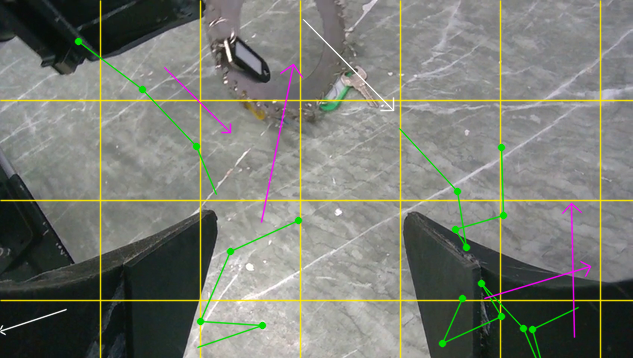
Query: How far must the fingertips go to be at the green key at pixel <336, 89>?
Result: 20.7 cm
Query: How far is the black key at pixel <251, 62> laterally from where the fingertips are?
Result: 5.1 cm left
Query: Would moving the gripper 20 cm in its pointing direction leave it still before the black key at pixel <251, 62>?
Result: no
